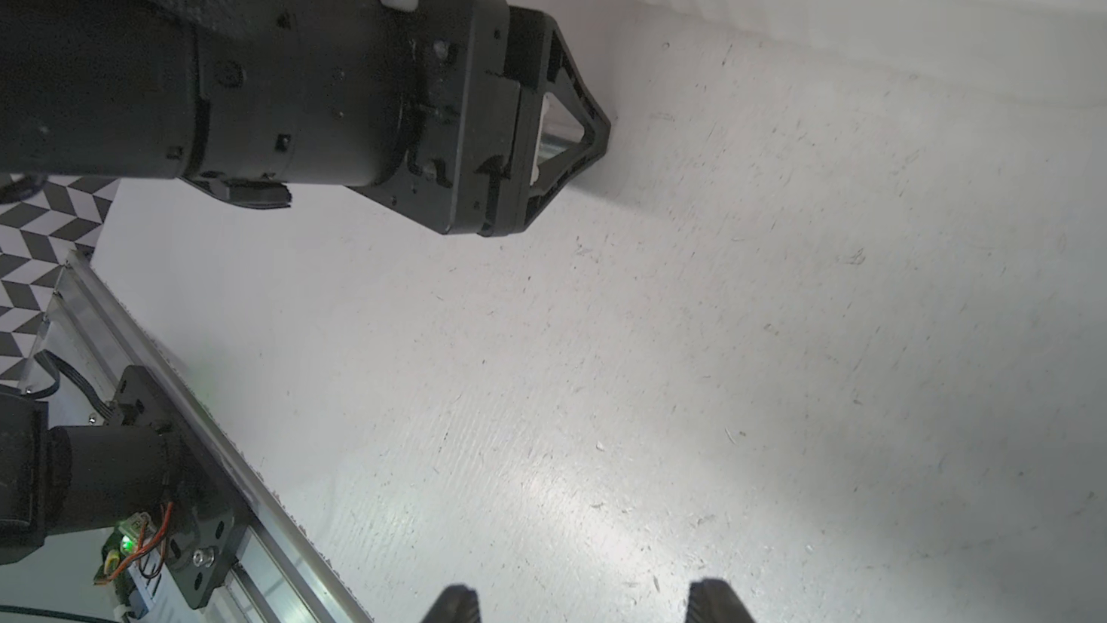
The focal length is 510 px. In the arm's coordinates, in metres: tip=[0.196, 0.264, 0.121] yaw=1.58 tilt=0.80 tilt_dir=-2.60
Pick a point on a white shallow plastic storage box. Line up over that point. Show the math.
White shallow plastic storage box: at (1088, 13)
Where the gripper would land: (685, 509)
Error right in the picture ~ 0.103 m
Error up in the picture ~ 0.112 m
Picture right, in the arm's axes = (cos(yaw), sin(yaw)) = (cos(1.58), sin(1.58)) = (-0.009, 1.000)
Picture up, in the arm's axes = (-sin(yaw), cos(yaw)) = (-1.000, -0.009)
Move = error right * picture right + error up * picture up = 0.103 * (-0.009, 1.000) + 0.112 * (-1.000, -0.009) = (-0.113, 0.102) m
New position = tip + move = (0.196, 0.264) + (-0.113, 0.102) = (0.083, 0.366) m
Length of the move = sqrt((-0.113)**2 + 0.102**2) = 0.152 m
Already lined up (within 0.02 m)? 0.152 >= 0.02, so no
